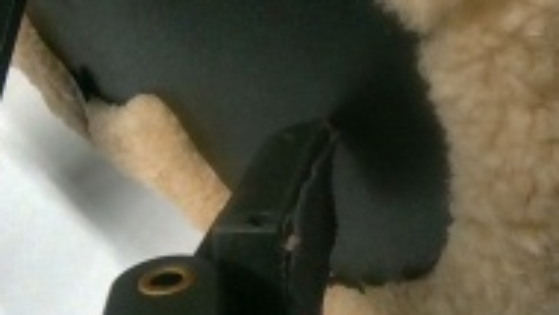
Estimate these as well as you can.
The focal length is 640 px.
Q1. How far off is the point at x=189, y=4 from whoever took this picture in mm? Roughly is fine. Tell me briefly.
A1. From the lens, the point at x=189, y=4 is about 117 millimetres away.

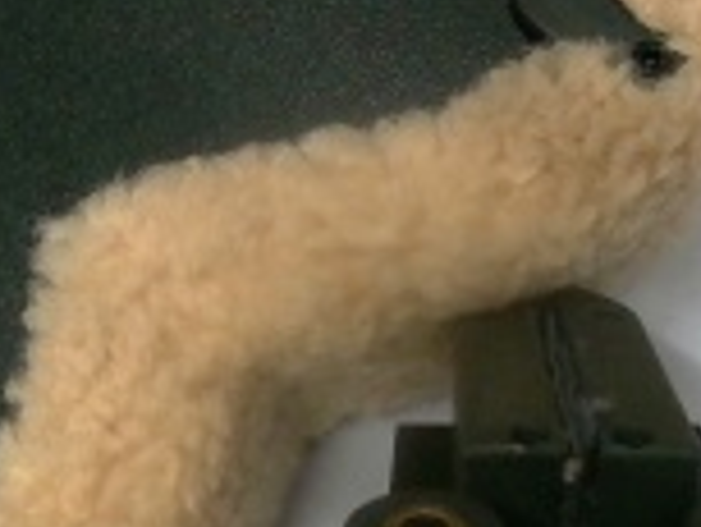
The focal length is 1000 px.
Q2. How far off is the point at x=652, y=208 from whoever took this picture in mm? Roughly is fine. Tell me briefly.
A2. From the lens, the point at x=652, y=208 is about 99 millimetres away.

